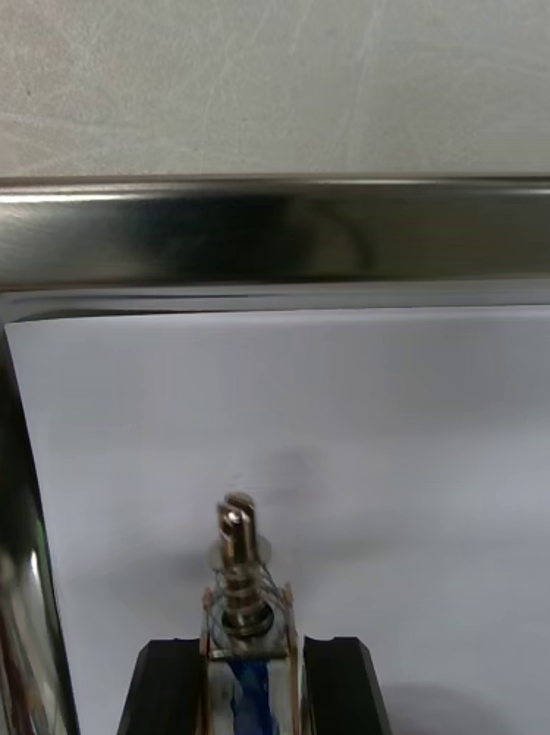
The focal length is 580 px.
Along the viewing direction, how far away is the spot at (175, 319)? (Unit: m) 0.10 metres.
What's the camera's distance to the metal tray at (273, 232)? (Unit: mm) 66 millimetres.
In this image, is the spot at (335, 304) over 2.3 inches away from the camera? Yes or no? Yes.
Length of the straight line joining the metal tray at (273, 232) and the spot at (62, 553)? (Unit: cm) 8 centimetres.
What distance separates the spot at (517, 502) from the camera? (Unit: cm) 12 centimetres.
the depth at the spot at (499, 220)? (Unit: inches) 3 inches.
